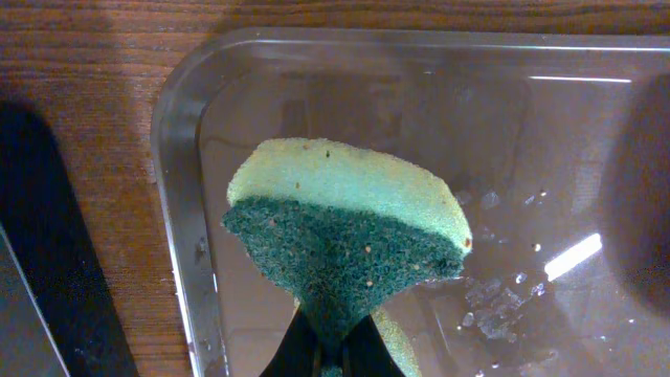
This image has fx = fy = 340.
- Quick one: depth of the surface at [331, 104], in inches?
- 5.7 in
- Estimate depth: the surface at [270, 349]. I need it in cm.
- 19.7 cm
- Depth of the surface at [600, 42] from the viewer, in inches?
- 5.0 in
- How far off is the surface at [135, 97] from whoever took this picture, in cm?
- 14.6 cm
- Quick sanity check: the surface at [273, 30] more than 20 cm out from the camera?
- nope
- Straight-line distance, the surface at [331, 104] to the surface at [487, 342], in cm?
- 15.9 cm
